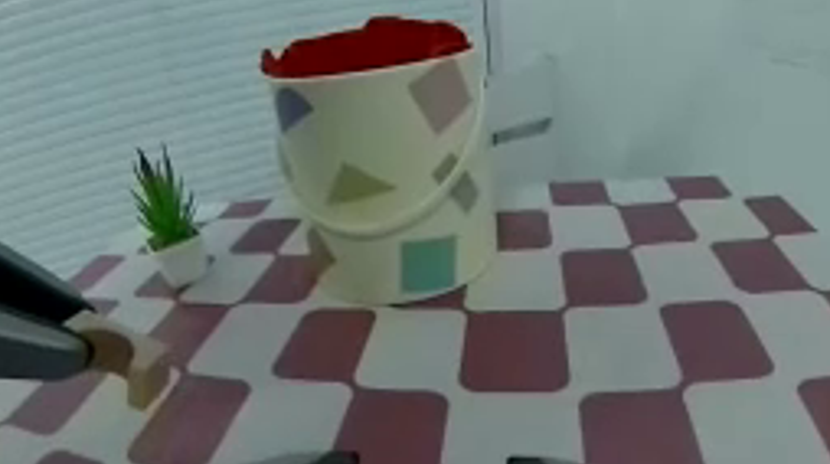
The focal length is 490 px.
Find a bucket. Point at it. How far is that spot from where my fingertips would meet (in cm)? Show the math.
Where the fingertips would meet: at (412, 454), depth ≈ 10.7 cm
Bucket: at (383, 165), depth ≈ 34.8 cm
Forward = object depth - fingertip depth = 34.8 - 10.7 = 24.1 cm
Right of the fingertips ≈ -3.5 cm
Down from the fingertips ≈ -9.4 cm
Distance = √(forward² + right² + down²) = √(24.1² + (-3.5)² + (-9.4)²) = 26.1 cm
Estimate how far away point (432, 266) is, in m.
0.392
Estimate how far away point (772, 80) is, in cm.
68.1
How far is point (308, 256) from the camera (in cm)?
49.1
